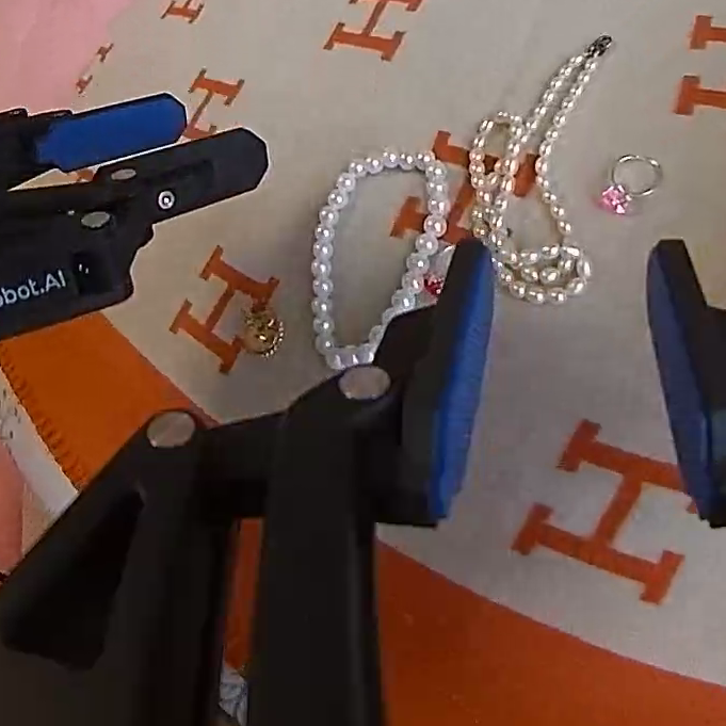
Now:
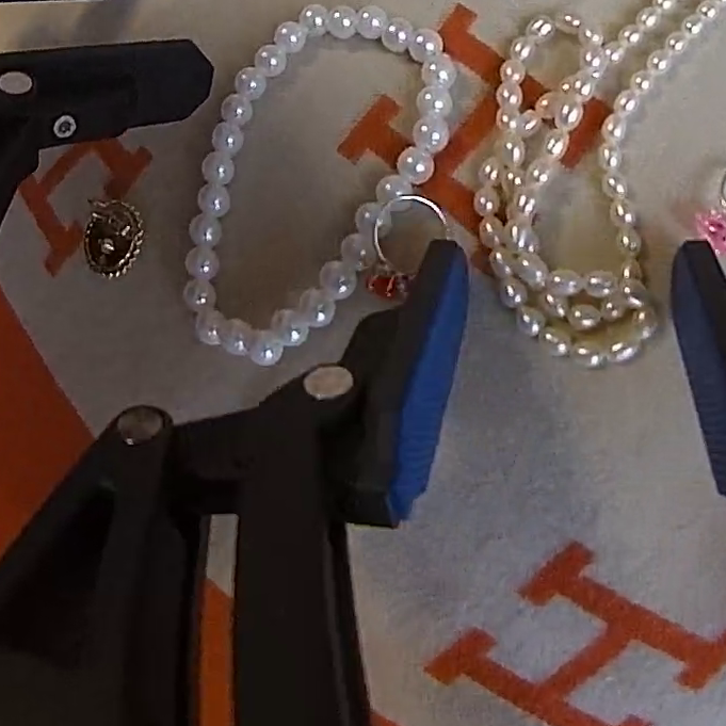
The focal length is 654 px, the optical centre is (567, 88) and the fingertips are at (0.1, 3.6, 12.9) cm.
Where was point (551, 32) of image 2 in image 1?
[493, 125]
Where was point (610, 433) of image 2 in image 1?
[585, 340]
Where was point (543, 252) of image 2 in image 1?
[515, 245]
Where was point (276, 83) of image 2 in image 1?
[344, 211]
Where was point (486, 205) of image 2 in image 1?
[481, 232]
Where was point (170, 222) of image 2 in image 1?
[298, 310]
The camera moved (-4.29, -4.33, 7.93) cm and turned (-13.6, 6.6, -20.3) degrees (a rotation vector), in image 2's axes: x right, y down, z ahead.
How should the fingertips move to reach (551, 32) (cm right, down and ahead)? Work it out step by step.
In image 1: (493, 125)
Lens distortion: small
Without the rotation = (493, 125) rotated by (13.6, -6.6, 20.3) degrees = (434, -72)
Disparity in x = 434 − 551 = -117 px
Pixels from centre = 434 − 567 = -133 px
Depth = (focal length × move right − pixels from centre × move ahead) / disparity = (654 × (-4.29) − (-133) × 7.93) / (-117) = (-2805.66 − (-1054.69)) / (-117) = -1750.97 / (-117) = 15.0 cm
Right of the camera = (x − centre x) × depth / focal length = (551 − 567) × 15.0 / 654 = -0.4 cm
Down from the camera = (y − centre y) × depth / focal length = (32 − 88) × 15.0 / 654 = -1.3 cm
Offset = (right, down, depth) − fingertips = (-0.4, -1.3, 15.0) − (0.1, 3.6, 12.9) = (-0.5, -4.9, 2.1) cm
Would the fingertips close on that exact spot? no
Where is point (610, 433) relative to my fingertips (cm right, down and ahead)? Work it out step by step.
In image 1: (585, 340)
Lens distortion: significant, but it mostly cancels in the depth
Without the rotation = (585, 340) rotated by (13.6, -6.6, 20.3) degrees = (454, 157)
Disparity in y = 157 − 433 = -276 px
Pixels from centre = 157 − 88 = 69 px
Depth = (focal length × move down − pixels from centre × move ahead) / disparity = (654 × (-4.33) − 69 × 7.93) / (-276) = (-2831.82 − 547.17) / (-276) = -3378.99 / (-276) = 12.2 cm
Right of the camera ≈ 0.9 cm
Down from the camera ≈ 7.1 cm
Offset = (right, down, depth) − fingertips = (0.9, 7.1, 12.2) − (0.1, 3.6, 12.9) = (0.8, 3.5, -0.7) cm
Would the fingertips close on that exact spot? no
